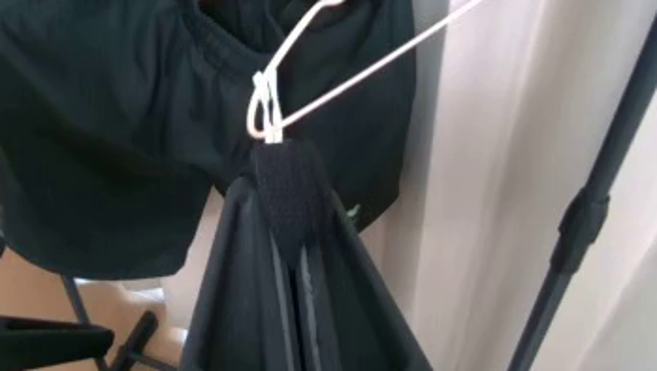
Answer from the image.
What's the distance from my viewpoint to the point at (569, 12) (millimetres)? Leave out the unit.
726

How far is the point at (627, 166) from the point at (85, 8) (millimetres)? Leave out the unit.
648

From the camera, how far is the point at (347, 142) (millimetres)? Leave out the unit.
750

Tell me the depth offset from the point at (85, 8) to the point at (546, 16). I need it in millimetres. Leave out the unit.
228

